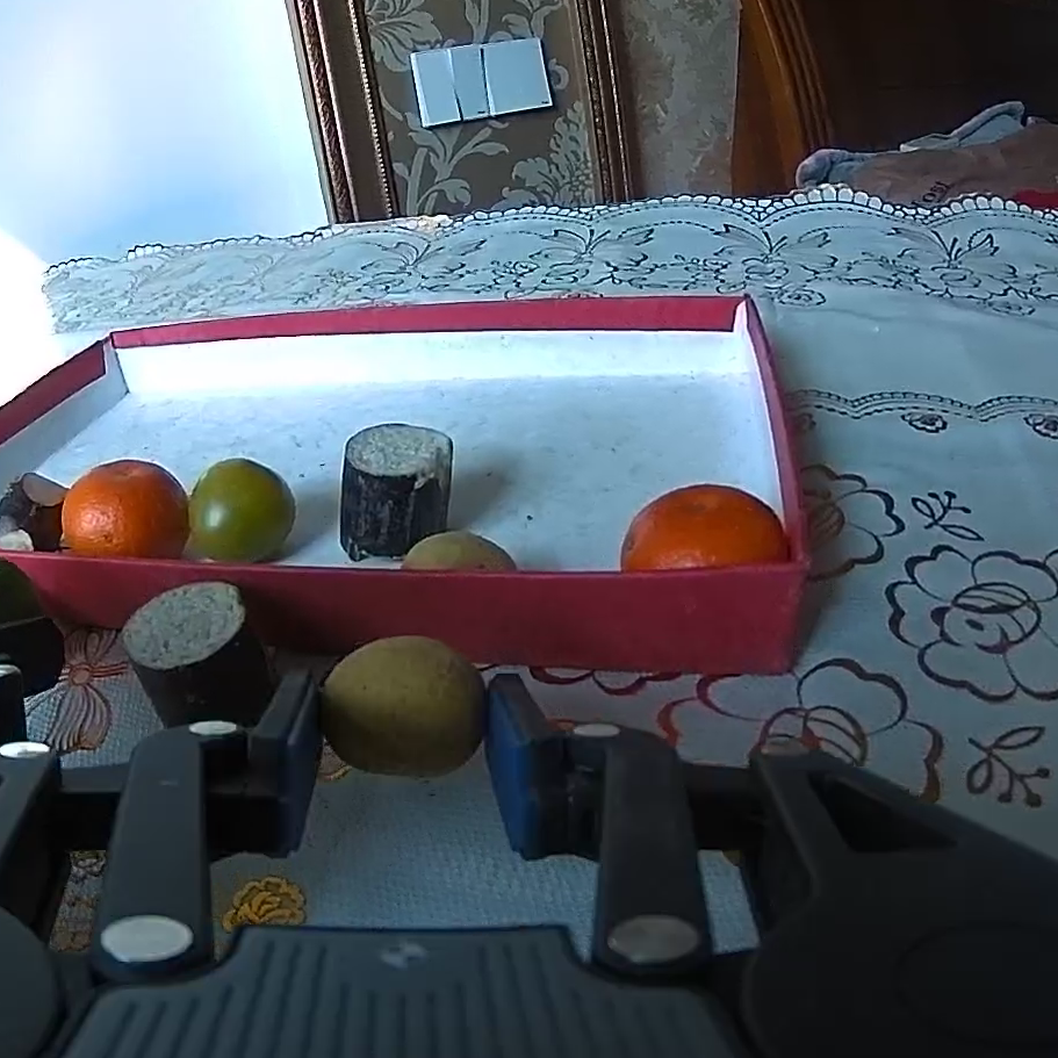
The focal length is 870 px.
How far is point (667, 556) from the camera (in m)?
0.200
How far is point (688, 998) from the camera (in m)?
0.049
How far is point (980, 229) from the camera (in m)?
0.472
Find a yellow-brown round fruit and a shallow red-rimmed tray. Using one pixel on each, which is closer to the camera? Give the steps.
Yellow-brown round fruit: pixel (403, 706), depth ≈ 13.3 cm
Shallow red-rimmed tray: pixel (577, 412), depth ≈ 33.2 cm
Compare the depths: 13.3 < 33.2
Closer to the camera: yellow-brown round fruit
